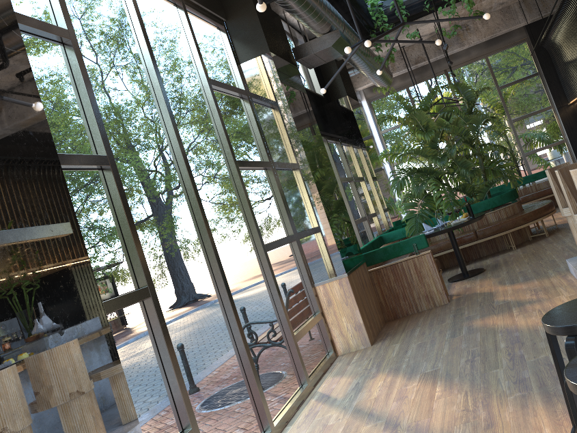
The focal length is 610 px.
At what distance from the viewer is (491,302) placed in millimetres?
6280

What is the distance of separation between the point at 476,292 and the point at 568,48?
20.8 feet

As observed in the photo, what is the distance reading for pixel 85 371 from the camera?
7.91ft

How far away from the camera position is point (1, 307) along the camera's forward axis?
214 centimetres

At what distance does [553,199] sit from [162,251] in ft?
36.9

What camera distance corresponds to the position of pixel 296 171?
21.1 feet

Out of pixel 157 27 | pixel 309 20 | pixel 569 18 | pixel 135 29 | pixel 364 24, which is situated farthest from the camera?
pixel 569 18

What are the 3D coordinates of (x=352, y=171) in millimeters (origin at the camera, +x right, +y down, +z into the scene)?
(1096, -764, 10289)

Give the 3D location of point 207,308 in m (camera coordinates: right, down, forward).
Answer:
(-0.56, 0.63, 4.35)

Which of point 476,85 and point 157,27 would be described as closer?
point 157,27

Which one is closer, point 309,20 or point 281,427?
point 281,427

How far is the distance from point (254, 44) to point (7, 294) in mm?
4821

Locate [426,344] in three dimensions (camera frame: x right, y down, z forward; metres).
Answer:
(1.26, 1.16, 5.58)

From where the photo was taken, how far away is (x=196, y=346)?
4073 mm

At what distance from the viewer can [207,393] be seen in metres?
4.02

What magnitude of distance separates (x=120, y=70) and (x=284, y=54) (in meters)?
3.07

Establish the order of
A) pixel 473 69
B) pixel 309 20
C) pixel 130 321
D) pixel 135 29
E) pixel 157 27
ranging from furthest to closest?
pixel 473 69
pixel 309 20
pixel 157 27
pixel 135 29
pixel 130 321

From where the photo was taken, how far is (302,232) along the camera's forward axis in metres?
6.46

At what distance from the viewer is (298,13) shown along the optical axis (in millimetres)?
6214

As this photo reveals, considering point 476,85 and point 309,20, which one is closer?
point 309,20

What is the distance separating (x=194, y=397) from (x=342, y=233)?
324cm

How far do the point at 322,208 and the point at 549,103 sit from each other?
29.6 feet

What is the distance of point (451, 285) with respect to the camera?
26.7 ft
